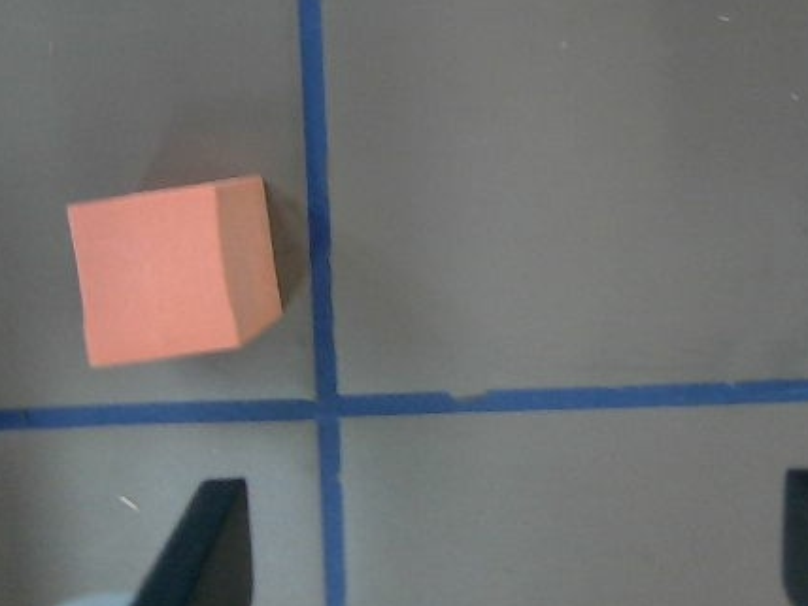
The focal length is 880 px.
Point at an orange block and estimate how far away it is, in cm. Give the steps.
Position in the image: (174, 263)
Edge pixels: (79, 286), (272, 257)
Apparent size = sqrt((272 - 79)^2 + (286 - 257)^2) = 195 px
True size: about 7.7 cm
Distance from the camera = focal length * true size / apparent size = 880 * 7.7 / 195 = 34.7 cm
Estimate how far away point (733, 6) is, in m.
0.362
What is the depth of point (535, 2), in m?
0.367
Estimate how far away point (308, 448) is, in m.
0.387
